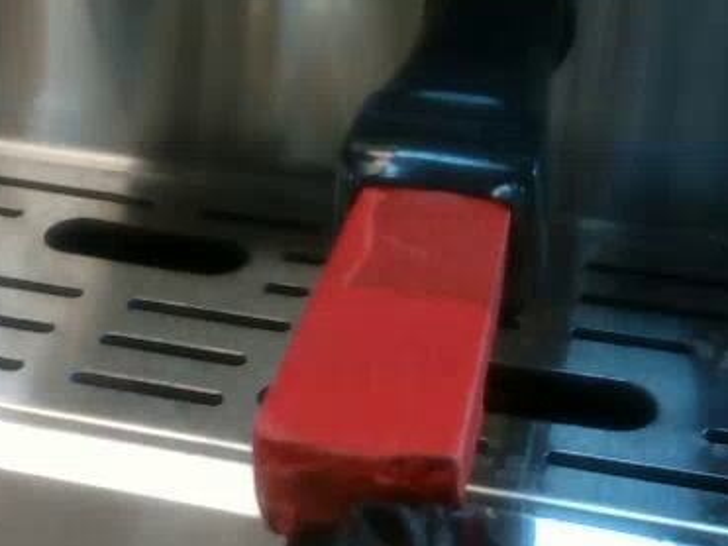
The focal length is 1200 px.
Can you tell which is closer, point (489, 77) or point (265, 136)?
point (489, 77)

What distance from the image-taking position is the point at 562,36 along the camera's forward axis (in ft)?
0.68

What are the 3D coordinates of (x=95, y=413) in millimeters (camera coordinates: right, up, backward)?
(-58, -31, -260)

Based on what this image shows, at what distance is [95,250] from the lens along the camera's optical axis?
1.054ft

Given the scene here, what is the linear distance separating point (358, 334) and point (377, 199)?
27mm

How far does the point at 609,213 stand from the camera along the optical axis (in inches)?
12.99

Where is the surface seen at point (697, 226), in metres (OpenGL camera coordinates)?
(0.090, 0.012, -0.326)

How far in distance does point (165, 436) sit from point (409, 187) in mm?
120

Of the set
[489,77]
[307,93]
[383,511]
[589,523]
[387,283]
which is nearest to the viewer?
[383,511]

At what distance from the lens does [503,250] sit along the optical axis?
14.4 centimetres

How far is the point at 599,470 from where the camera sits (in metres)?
0.25

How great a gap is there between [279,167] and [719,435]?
0.15 meters

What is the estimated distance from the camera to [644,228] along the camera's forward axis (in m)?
0.33

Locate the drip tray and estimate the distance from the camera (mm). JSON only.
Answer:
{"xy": [30, 311], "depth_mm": 294}

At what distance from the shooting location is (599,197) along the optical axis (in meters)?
0.33

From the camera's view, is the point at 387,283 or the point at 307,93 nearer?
the point at 387,283

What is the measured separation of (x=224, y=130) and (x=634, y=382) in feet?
0.47

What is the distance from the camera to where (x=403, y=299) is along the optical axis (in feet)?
0.45
